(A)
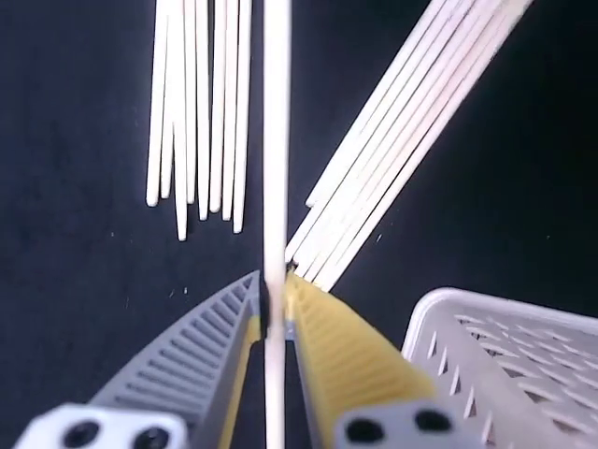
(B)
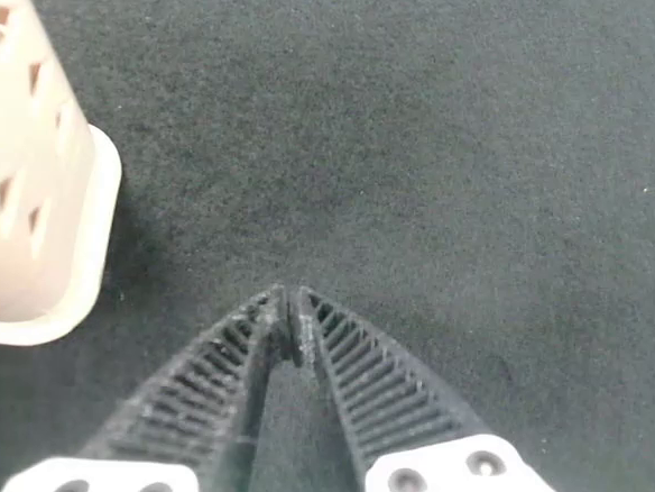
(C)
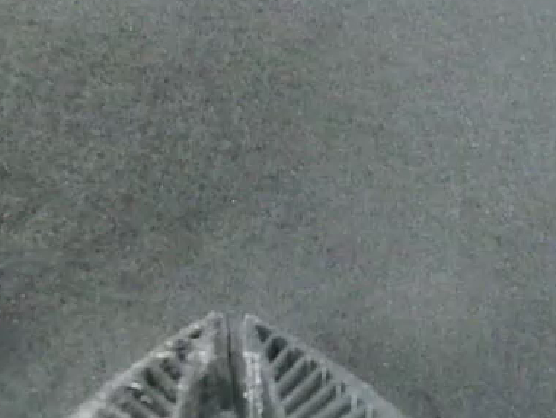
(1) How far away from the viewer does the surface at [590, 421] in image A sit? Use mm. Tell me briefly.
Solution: Estimated at 138 mm.
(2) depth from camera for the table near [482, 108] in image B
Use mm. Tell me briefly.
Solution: Roughly 196 mm from the viewpoint.
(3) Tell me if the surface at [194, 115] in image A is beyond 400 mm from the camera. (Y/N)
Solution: N
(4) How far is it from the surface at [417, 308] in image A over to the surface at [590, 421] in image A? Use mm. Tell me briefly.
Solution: Roughly 107 mm in a straight line.
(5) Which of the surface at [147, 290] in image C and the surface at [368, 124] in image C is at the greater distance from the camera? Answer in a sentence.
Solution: The more distant is the surface at [368, 124] in image C.
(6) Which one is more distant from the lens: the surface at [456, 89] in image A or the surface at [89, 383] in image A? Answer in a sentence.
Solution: It's the surface at [89, 383] in image A.
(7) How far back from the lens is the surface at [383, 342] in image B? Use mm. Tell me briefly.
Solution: 108 mm from the camera.
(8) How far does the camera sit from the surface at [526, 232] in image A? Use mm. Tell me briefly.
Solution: 233 mm from the camera.
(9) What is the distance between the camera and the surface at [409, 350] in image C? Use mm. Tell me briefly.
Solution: Estimated at 173 mm.
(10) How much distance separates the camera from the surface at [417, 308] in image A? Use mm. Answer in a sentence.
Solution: It's about 240 mm away.
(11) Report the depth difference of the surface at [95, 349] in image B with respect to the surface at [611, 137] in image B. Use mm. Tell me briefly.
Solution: -53 mm, approximately.
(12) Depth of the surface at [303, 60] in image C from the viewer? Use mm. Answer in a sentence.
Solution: It's 203 mm away.
